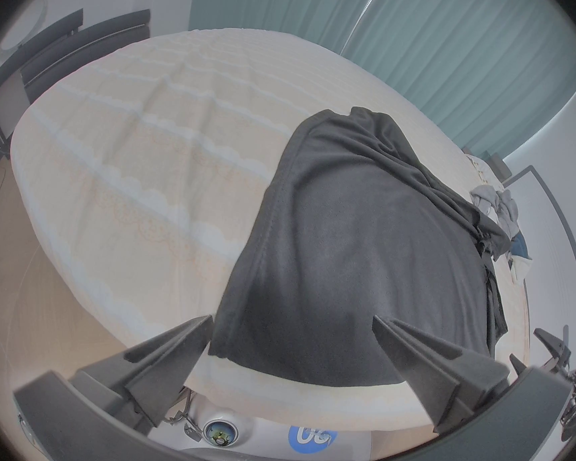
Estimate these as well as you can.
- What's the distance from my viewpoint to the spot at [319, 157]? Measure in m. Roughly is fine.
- 0.18 m
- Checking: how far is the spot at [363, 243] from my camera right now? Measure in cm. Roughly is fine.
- 15 cm
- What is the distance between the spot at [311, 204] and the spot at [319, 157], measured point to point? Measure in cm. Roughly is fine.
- 6 cm
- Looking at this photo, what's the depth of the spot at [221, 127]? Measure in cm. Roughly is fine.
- 16 cm
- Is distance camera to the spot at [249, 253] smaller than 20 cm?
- Yes
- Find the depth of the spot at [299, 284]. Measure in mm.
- 115 mm
